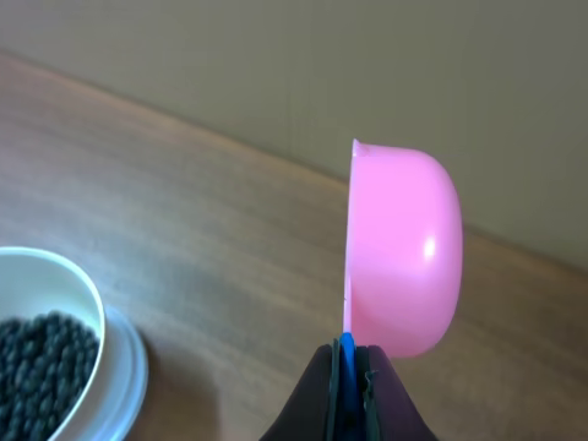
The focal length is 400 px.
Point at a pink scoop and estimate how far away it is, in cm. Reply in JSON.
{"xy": [403, 243], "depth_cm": 11.5}
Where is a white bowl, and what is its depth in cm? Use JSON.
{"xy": [26, 282], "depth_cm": 30.2}
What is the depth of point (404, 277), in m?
0.11
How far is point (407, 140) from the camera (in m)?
0.41
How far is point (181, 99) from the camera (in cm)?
50.7
